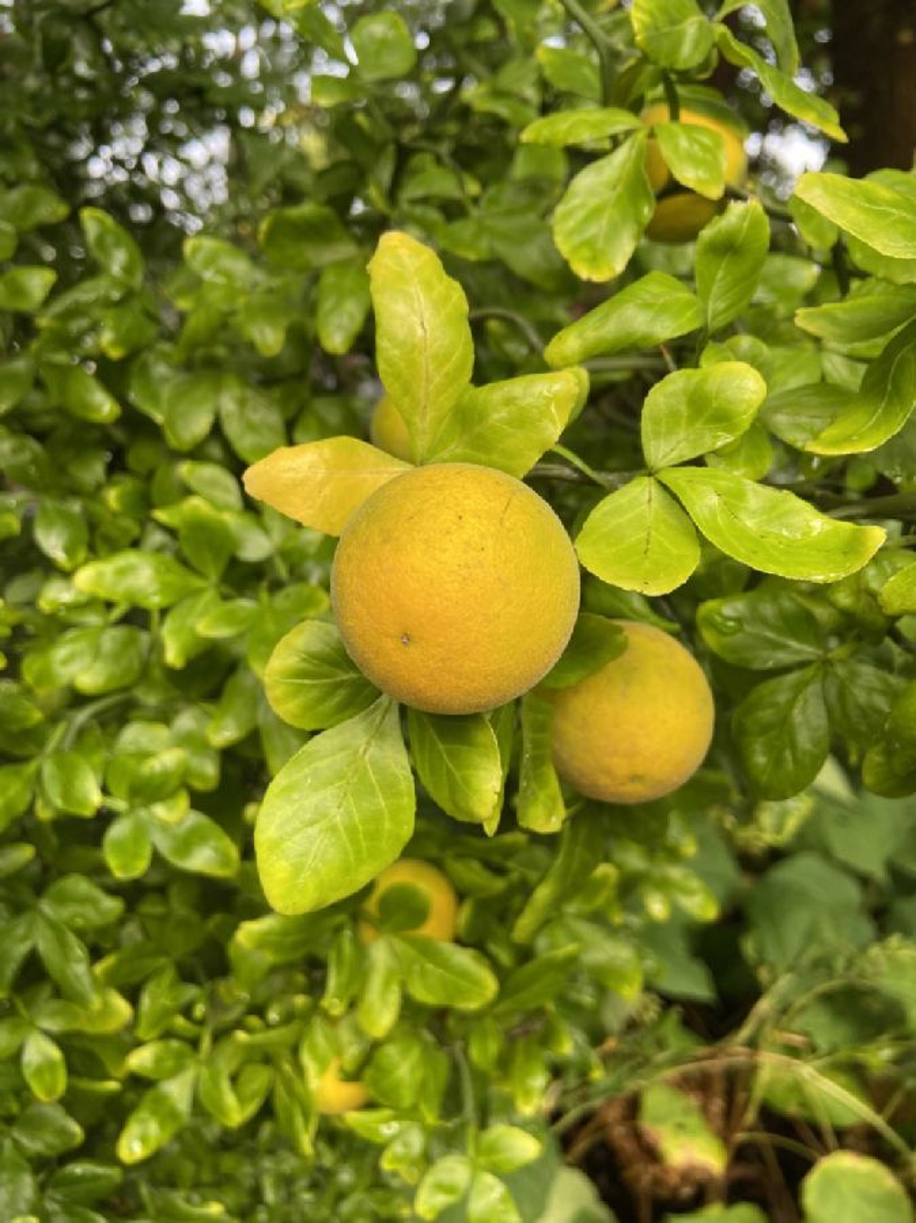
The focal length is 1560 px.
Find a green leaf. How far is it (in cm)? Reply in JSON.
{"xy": [420, 337], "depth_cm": 28.4}
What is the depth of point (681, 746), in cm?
32.9
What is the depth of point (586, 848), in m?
0.353
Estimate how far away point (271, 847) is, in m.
0.270
